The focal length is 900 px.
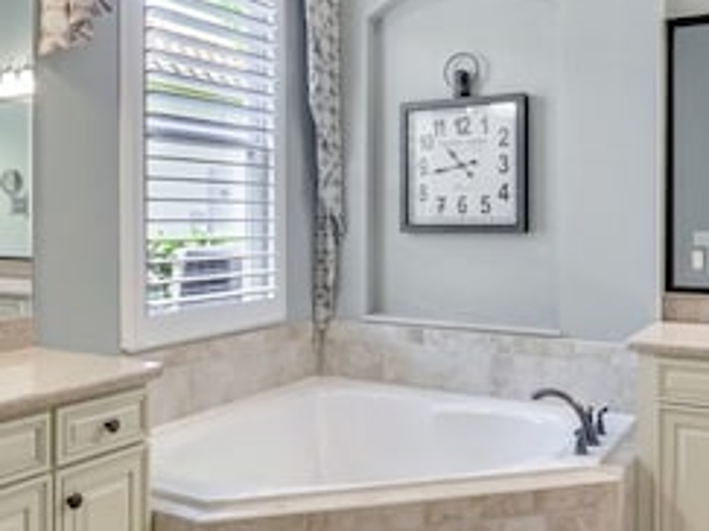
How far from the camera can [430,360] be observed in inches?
148

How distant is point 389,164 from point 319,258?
510 millimetres

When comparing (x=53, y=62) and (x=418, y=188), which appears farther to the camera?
(x=418, y=188)

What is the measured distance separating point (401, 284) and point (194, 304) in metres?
0.98

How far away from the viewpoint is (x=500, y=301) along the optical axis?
3719 mm

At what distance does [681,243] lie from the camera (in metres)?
3.29

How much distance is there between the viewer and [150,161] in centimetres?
316

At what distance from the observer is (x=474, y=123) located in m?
3.68

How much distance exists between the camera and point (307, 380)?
3.88m

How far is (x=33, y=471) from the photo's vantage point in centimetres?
213

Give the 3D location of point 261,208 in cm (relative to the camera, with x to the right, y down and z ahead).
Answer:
(-37, -24, 370)

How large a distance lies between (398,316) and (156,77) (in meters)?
1.46

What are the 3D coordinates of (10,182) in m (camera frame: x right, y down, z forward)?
(-0.98, -0.24, 2.62)

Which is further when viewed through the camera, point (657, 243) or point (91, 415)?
point (657, 243)

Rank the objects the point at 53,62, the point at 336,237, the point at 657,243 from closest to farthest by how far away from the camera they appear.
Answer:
the point at 53,62
the point at 657,243
the point at 336,237

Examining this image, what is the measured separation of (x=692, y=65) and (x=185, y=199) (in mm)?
1930

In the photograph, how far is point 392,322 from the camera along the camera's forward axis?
3.85 meters

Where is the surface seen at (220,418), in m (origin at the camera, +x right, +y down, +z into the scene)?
(-0.47, 0.54, 3.29)

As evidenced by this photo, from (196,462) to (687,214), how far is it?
1.96 metres

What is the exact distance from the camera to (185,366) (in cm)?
328

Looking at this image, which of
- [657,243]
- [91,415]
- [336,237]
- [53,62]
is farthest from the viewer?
[336,237]

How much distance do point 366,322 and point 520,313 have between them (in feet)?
2.20

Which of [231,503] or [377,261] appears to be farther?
[377,261]
